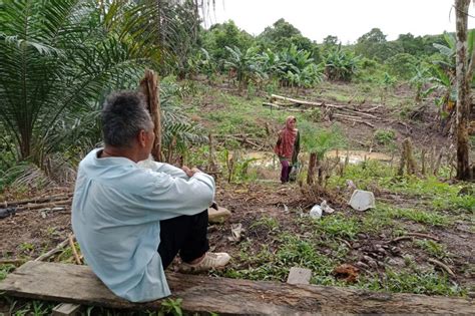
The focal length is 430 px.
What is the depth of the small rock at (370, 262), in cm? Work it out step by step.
Opposite edges: (363, 255), (376, 267)
Physical size ≈ 13.6 cm
Size in pixels = √((376 - 363)² + (267 - 255)²) = 18 px
Distance = focal length × physical size / size in pixels = 430 × 13.6 / 18 = 324.9 cm
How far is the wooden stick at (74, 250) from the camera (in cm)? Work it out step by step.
Opposite edges: (69, 233), (80, 264)
Physical size ≈ 24.1 cm
Size in pixels = √((80 - 69)² + (264 - 233)²) = 33 px
Distance = focal length × physical size / size in pixels = 430 × 24.1 / 33 = 314.0 cm
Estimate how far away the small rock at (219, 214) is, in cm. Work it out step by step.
Opposite edges: (208, 214), (231, 214)
Physical size ≈ 20.2 cm
Size in pixels = 231 - 208 = 23 px
Distance = focal length × physical size / size in pixels = 430 × 20.2 / 23 = 377.7 cm
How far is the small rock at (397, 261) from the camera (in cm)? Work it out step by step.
Opposite edges: (387, 261), (405, 263)
Physical size ≈ 14.1 cm
Size in pixels = √((405 - 387)² + (263 - 261)²) = 18 px
Distance = focal length × physical size / size in pixels = 430 × 14.1 / 18 = 336.8 cm
